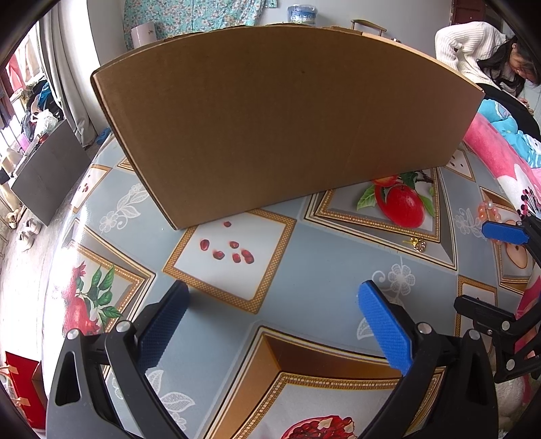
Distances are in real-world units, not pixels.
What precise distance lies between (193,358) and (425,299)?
147mm

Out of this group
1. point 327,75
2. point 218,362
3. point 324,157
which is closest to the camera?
point 327,75

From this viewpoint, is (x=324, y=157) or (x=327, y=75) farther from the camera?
(x=324, y=157)

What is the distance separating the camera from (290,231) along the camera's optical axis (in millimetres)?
134

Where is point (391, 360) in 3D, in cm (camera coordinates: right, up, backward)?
(4.9, -5.4, -6.1)

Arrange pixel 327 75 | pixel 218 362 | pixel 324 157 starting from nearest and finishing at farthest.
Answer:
pixel 327 75, pixel 218 362, pixel 324 157

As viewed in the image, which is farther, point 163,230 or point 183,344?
point 163,230

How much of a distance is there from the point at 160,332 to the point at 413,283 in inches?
5.80

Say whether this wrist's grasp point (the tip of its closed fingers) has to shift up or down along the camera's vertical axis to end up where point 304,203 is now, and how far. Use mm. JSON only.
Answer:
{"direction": "up", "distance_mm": 52}

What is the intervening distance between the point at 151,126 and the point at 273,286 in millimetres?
102

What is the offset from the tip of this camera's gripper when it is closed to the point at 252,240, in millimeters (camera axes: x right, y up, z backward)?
(-11, 27, 0)

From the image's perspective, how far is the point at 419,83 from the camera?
77 millimetres

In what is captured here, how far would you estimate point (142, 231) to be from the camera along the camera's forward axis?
13.5 cm

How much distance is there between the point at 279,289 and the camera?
0.374 ft

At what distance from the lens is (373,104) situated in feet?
0.291

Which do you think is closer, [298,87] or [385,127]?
[298,87]

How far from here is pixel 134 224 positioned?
0.138 metres

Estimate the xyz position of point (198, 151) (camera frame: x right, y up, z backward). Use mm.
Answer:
(-34, 36, -88)

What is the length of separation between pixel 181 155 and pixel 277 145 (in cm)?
4.8

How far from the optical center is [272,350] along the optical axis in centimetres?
9.5

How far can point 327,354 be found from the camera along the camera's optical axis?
0.093 metres

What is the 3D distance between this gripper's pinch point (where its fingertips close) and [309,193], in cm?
6.8

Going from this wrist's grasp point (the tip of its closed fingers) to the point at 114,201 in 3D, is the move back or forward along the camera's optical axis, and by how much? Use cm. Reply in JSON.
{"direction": "forward", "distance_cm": 2.1}

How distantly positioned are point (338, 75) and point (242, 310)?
0.419 ft

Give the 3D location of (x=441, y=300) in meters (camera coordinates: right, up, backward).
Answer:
(0.118, -0.050, -0.101)

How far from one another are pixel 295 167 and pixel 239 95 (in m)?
0.057

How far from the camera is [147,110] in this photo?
0.204 feet
